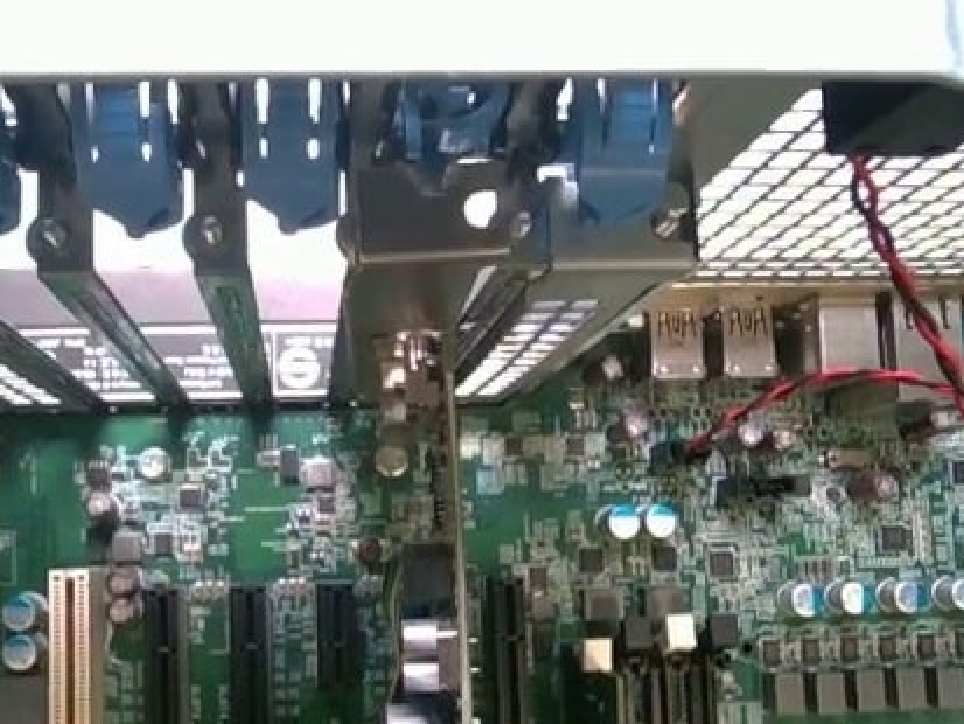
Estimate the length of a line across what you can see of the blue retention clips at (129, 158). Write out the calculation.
True span ≈ 1.1 cm
Edge pixels: (85, 164), (175, 152)
Span in the image = √((175 − 85)² + (164 − 152)²) = 91 px
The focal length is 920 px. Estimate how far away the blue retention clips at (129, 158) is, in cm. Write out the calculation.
Distance = focal length × true span / span in the image = 920 × 1.1 / 91 = 11.1 cm
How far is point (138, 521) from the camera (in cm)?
22.4
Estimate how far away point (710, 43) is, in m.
0.082
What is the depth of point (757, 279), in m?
0.200
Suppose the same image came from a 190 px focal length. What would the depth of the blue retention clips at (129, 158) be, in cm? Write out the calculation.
Distance = focal length × true span / span in the image = 190 × 1.1 / 91 = 2.3 cm
